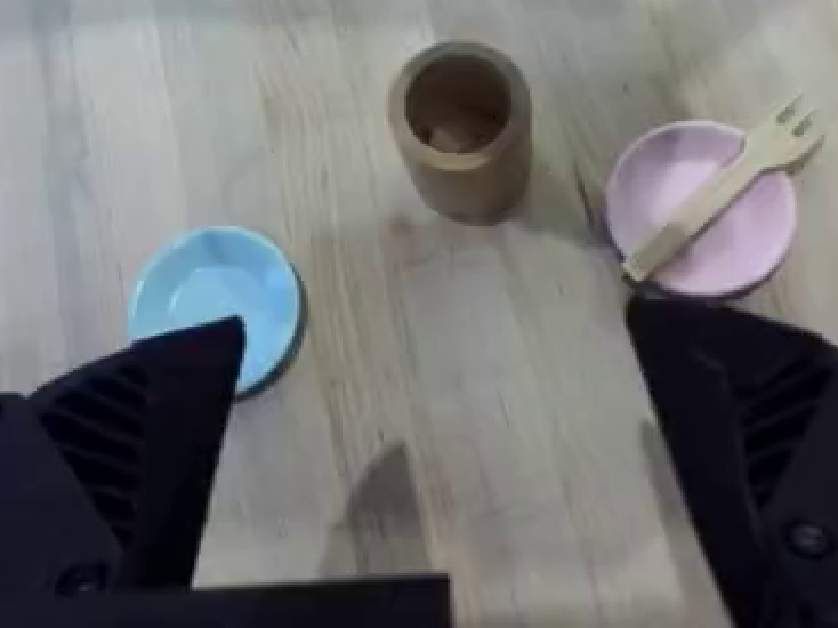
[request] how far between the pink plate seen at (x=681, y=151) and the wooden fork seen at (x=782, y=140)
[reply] 41 millimeters
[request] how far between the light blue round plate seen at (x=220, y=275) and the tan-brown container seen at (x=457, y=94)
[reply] 137 millimeters
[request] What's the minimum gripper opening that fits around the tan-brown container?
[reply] 55 millimeters
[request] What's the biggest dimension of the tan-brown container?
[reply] 78 millimeters
